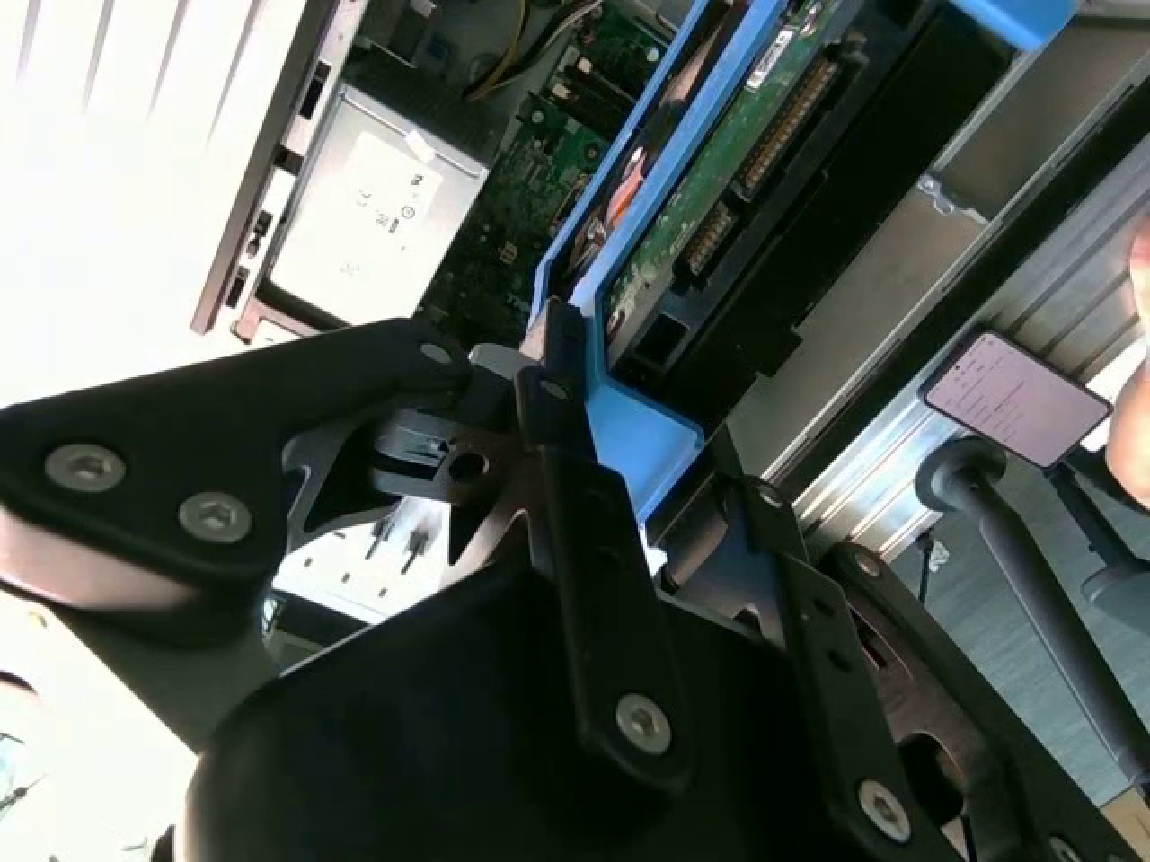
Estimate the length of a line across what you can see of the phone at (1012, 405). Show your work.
Real size ≈ 7.8 cm
Endpoints: (991, 440), (1040, 361)
Apparent size = √((1040 - 991)² + (440 - 361)²) = 93 px
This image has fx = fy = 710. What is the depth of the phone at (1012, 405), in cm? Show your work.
Distance from the camera = focal length · real size / apparent size = 710 · 7.8 / 93 = 59.5 cm
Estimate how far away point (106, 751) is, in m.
0.064
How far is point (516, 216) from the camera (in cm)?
50.4
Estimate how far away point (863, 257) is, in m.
0.501
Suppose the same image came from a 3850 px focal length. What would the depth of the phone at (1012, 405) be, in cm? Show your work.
Distance from the camera = focal length · real size / apparent size = 3850 · 7.8 / 93 = 322.9 cm
